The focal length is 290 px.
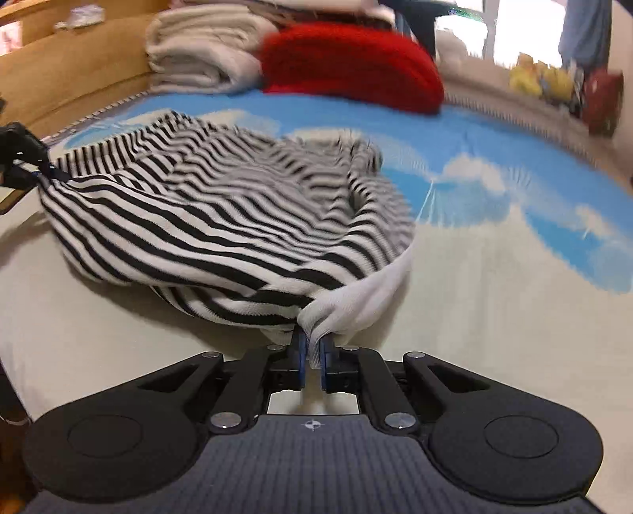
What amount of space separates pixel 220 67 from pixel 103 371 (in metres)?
0.996

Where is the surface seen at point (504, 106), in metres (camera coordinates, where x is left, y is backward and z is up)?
(-0.814, -0.954, 0.688)

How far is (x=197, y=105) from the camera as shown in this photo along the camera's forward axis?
789mm

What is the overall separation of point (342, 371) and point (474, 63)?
1521 mm

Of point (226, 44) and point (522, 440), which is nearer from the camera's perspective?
point (522, 440)

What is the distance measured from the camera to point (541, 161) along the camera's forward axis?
60.5 cm

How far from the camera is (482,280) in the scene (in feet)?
0.930

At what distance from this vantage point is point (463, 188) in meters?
0.435

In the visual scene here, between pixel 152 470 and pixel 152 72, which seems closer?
pixel 152 470

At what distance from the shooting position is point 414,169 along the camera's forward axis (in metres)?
0.477

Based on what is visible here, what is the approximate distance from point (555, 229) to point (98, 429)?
556 mm

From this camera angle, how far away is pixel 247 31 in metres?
0.772

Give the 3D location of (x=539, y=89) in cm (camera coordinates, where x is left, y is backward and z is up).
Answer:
(-98.5, -84.7, 77.8)

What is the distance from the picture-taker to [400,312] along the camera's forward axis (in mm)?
253

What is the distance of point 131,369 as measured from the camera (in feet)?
0.595

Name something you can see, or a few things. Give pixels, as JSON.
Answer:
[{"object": "wooden headboard", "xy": [71, 79]}]

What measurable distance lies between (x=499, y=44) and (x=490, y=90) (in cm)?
91.7

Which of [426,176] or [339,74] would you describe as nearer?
[426,176]
